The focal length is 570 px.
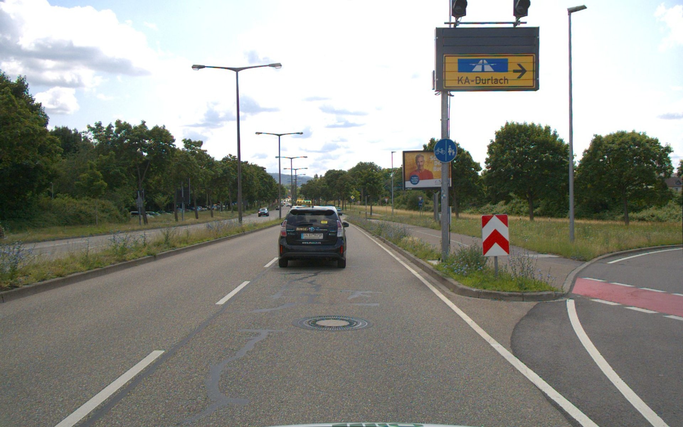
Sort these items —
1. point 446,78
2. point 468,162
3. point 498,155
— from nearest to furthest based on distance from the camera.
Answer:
point 446,78 < point 498,155 < point 468,162

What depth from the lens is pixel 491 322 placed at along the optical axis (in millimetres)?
8009

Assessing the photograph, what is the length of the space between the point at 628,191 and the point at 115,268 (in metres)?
67.4

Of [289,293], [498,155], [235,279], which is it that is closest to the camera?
[289,293]

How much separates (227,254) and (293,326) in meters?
12.0

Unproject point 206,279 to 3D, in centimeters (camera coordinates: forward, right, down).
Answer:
(1240, -302, 143)

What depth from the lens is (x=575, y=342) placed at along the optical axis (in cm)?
683

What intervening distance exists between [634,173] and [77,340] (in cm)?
6421

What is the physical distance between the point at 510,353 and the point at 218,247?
18506mm

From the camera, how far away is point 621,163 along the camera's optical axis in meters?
62.3

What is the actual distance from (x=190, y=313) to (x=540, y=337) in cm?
485

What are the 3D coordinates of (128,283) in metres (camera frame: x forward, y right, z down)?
(11.86, -4.51, 1.44)

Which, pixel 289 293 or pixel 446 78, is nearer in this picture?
pixel 289 293

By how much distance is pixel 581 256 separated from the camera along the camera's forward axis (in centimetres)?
1827

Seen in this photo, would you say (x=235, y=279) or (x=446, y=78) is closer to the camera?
(x=235, y=279)

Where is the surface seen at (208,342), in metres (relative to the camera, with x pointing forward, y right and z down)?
(6.54, -1.58, 1.44)

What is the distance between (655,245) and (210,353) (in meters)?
23.6

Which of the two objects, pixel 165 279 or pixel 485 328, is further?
pixel 165 279

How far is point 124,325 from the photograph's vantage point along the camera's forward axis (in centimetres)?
752

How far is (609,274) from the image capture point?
14501 millimetres

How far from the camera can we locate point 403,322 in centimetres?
788

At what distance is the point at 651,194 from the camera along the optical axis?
6349 centimetres

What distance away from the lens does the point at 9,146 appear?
33942 mm
